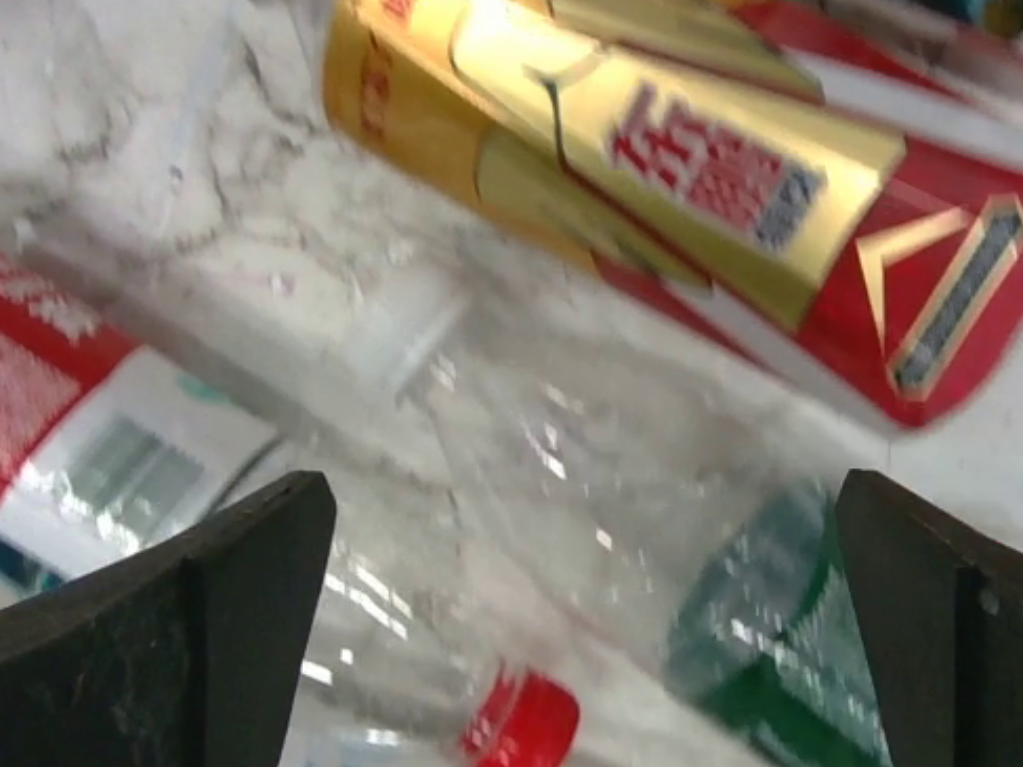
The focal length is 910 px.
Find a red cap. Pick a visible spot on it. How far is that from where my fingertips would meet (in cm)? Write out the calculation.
Where the fingertips would meet: pixel (578, 490), depth ≈ 14.9 cm
Red cap: pixel (517, 738), depth ≈ 22.1 cm
Ahead = object depth − fingertip depth = 22.1 − 14.9 = 7.2 cm
Right of the fingertips ≈ -1.8 cm
Down from the fingertips ≈ 6.9 cm
Straight-line distance = √(ahead² + right² + down²) = √(7.2² + (-1.8)² + 6.9²) = 10.1 cm
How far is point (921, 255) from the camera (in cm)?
16.3
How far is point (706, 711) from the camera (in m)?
0.201
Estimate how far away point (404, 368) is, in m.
0.199
